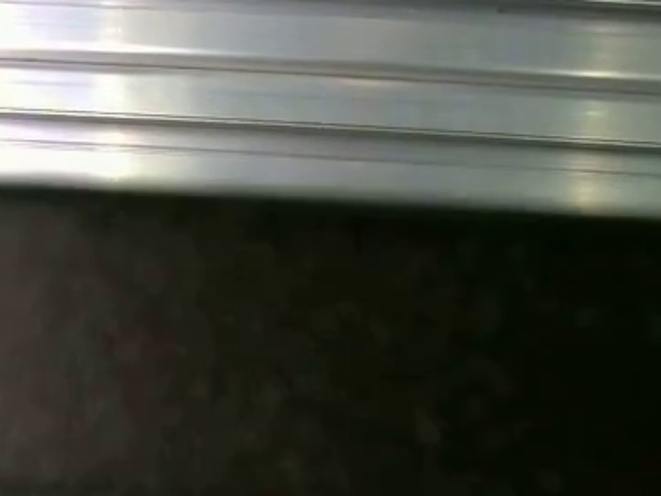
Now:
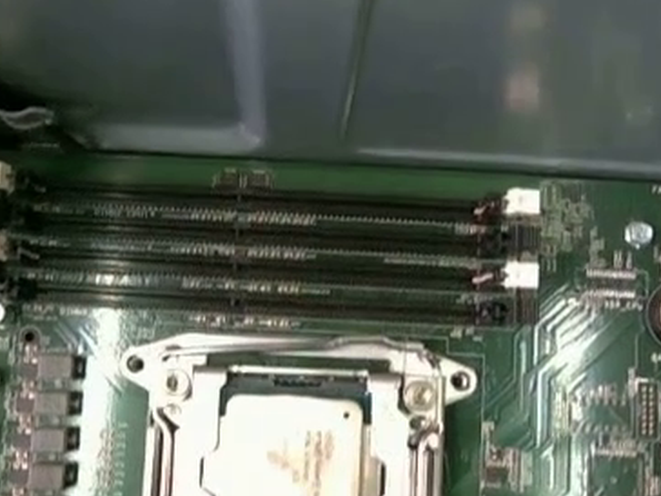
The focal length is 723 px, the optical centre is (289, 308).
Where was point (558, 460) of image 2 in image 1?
out of view
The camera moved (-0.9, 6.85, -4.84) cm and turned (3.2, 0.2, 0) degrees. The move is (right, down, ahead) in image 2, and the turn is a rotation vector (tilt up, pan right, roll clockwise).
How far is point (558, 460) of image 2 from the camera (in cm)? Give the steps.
Match in image 1: out of view, so can't triangulate
Estimated depth ≈ 20.6 cm
